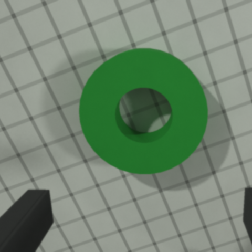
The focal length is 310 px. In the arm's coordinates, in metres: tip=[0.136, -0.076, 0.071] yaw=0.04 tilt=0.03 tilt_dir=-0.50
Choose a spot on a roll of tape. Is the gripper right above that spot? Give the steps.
Roll of tape: pixel (130, 141)
Going straight down, the gripper lands at: (152, 151)
Offset right in the picture: about -0.012 m
Offset up in the picture: about 0.006 m
Picture right, in the arm's axes = (cos(yaw), sin(yaw)) = (cos(0.04), sin(0.04)) = (0.999, 0.040)
Picture up, in the arm's axes = (-sin(yaw), cos(yaw)) = (-0.040, 0.999)
Move = offset right * picture right + offset up * picture up = -0.012 * (0.999, 0.040) + 0.006 * (-0.040, 0.999) = (-0.012, 0.006) m
New position = tip + move = (0.136, -0.076) + (-0.012, 0.006) = (0.124, -0.070) m
Length of the move = sqrt((-0.012)^2 + 0.006^2) = 0.013 m
Lined up (within 0.02 m)? 0.013 < 0.02, so yes
